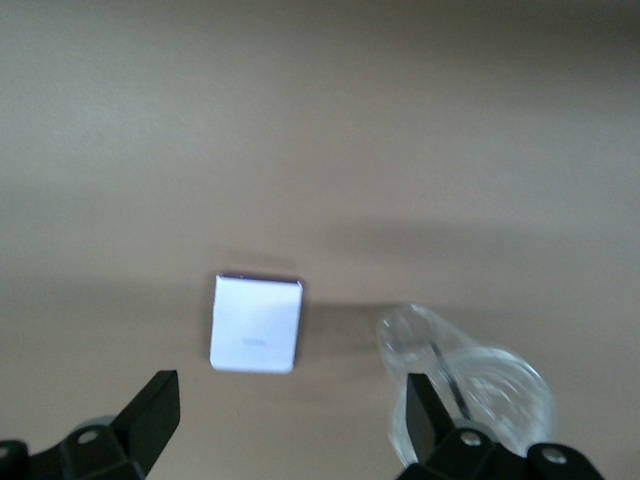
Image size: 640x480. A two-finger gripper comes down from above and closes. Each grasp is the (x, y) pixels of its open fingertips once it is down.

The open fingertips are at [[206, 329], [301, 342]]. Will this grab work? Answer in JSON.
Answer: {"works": true}

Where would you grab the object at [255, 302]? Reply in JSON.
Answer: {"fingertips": [[206, 318], [305, 326]]}

